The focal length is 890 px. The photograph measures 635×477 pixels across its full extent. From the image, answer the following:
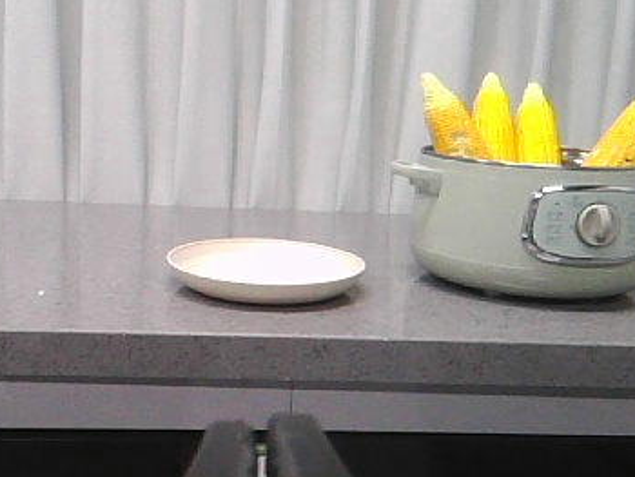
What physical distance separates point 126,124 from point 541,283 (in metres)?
0.70

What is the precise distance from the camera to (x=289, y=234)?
1.17 meters

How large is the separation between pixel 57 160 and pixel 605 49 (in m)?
0.82

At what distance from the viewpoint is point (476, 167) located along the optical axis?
85.4 cm

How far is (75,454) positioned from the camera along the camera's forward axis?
2.338 feet

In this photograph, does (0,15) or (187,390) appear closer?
(187,390)

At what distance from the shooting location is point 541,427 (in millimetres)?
759

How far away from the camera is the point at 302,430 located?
4.47 inches

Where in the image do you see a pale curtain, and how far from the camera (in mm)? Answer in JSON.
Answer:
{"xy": [62, 19], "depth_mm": 1278}

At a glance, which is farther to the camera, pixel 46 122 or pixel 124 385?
pixel 46 122

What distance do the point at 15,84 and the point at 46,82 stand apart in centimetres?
4.3

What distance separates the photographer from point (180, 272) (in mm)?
808

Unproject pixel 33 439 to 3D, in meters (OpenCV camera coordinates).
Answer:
(-0.228, 0.162, 0.711)

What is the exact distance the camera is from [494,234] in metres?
0.85

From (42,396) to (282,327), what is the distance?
199mm

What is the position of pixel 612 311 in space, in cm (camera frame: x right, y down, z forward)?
(27.1, 6.7, 85.5)

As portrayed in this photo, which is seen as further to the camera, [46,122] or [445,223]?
[46,122]

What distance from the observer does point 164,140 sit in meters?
1.31
